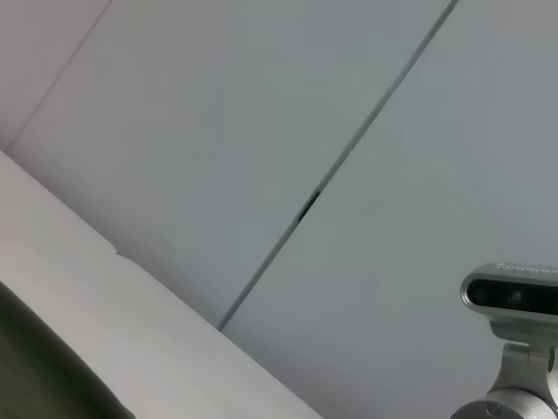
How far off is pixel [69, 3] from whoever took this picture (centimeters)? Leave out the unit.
101.0
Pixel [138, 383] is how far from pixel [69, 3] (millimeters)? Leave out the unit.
615
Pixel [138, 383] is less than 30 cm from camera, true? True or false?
false
